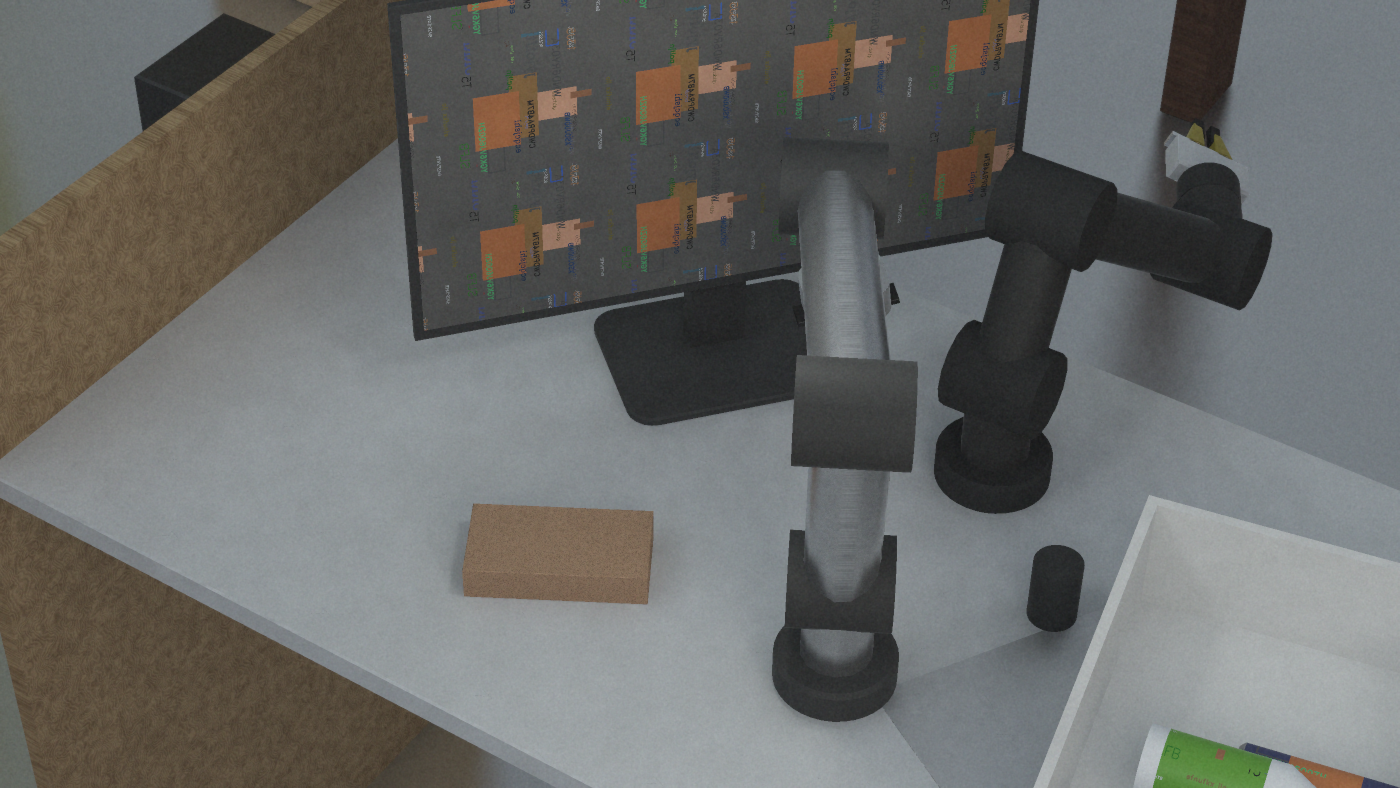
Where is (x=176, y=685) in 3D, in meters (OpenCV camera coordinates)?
(-0.570, 0.317, 2.910)

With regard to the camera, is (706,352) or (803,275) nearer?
(803,275)

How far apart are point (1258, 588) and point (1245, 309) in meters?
1.864

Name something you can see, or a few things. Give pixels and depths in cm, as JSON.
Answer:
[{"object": "monitor", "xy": [681, 164], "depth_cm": 244.5}]

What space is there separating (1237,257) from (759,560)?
0.539 m

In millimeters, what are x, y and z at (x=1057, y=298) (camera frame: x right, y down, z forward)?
(316, -84, 2365)

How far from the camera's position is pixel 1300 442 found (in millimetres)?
3890

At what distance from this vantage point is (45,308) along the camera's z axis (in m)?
2.469

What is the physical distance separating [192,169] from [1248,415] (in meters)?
1.889

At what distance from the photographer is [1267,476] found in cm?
249.8

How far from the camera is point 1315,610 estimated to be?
90.55 inches

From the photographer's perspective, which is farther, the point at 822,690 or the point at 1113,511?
the point at 1113,511

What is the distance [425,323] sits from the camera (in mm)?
2479

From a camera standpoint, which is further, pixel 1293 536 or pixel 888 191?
pixel 888 191

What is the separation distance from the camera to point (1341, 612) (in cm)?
229.0

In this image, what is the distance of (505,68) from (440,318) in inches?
10.89

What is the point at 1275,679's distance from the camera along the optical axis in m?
2.302

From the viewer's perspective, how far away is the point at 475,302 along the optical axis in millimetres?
2480
